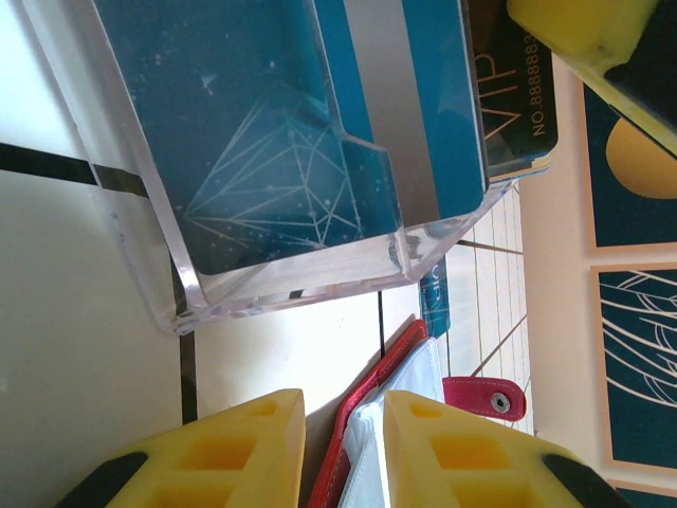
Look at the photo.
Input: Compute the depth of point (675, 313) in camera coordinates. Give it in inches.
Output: 25.4
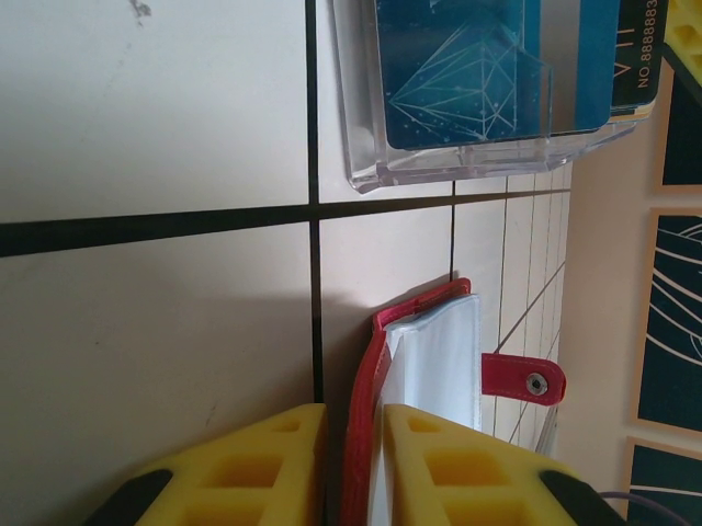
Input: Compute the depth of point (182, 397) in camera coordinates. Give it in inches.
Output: 2.9
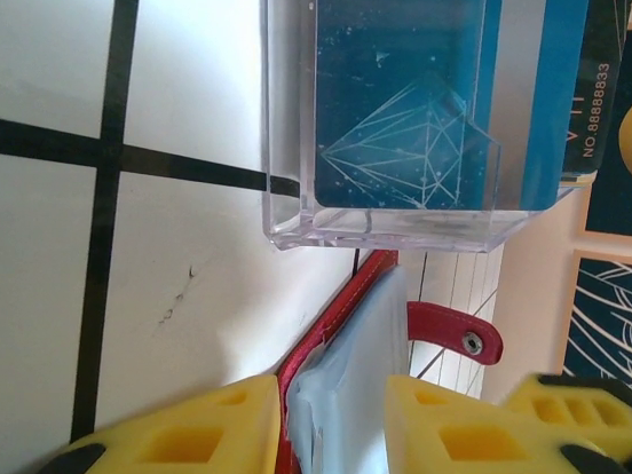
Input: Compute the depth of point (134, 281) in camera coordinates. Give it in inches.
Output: 2.8
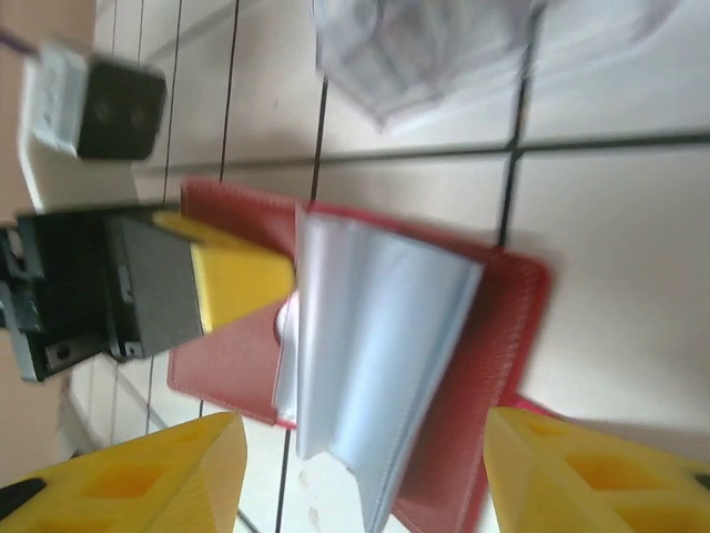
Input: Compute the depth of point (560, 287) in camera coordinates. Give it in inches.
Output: 4.9
